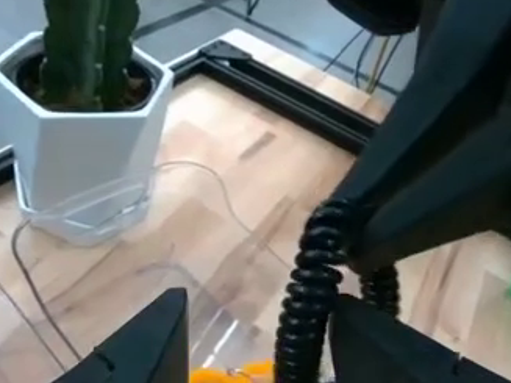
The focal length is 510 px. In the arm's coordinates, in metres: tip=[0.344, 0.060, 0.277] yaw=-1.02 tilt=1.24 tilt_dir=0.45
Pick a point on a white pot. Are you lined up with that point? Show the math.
White pot: at (85, 152)
Going straight down, the gripper lands at: (266, 313)
Error right in the image ≈ -0.077 m
Error up in the image ≈ 0.259 m
Image right, in the arm's axes = (cos(yaw), sin(yaw)) = (cos(-1.02), sin(-1.02)) = (0.523, -0.852)
Image up, in the arm's axes = (-sin(yaw), cos(yaw)) = (0.852, 0.523)
Move = error right * image right + error up * image up = -0.077 * (0.523, -0.852) + 0.259 * (0.852, 0.523) = (0.180, 0.201) m
Goal = tip + move = (0.344, 0.060) + (0.180, 0.201) = (0.524, 0.261) m
Length of the move = sqrt(0.180^2 + 0.201^2) = 0.270 m
Lined up (within 0.02 m)? 0.270 >= 0.02, so no
